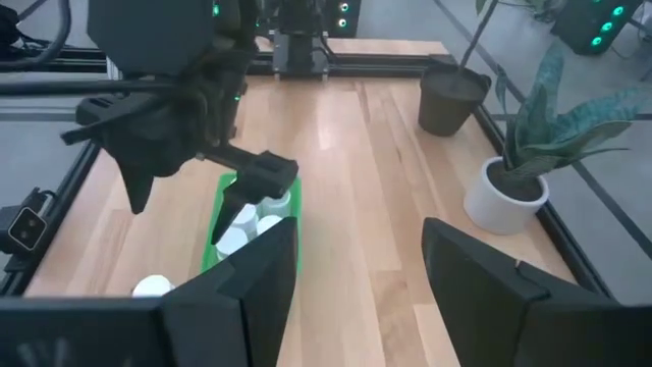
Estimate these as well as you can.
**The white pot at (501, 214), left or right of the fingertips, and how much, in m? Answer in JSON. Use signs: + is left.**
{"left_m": -0.242}

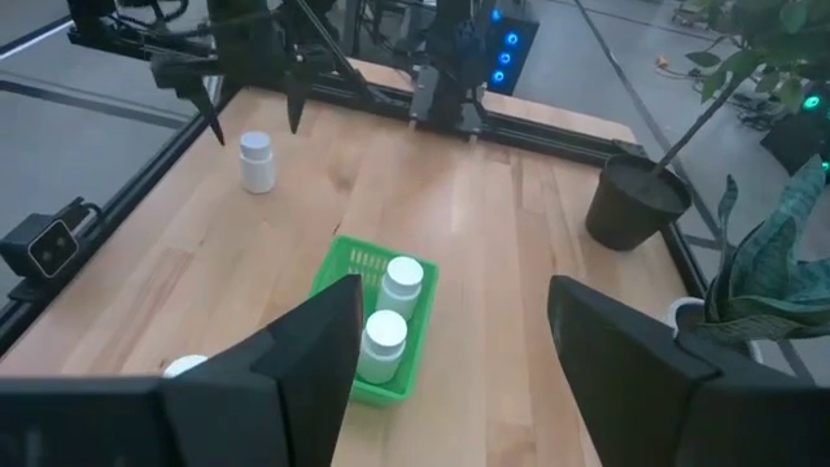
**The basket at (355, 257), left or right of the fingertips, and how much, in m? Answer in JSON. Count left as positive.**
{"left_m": 0.075}

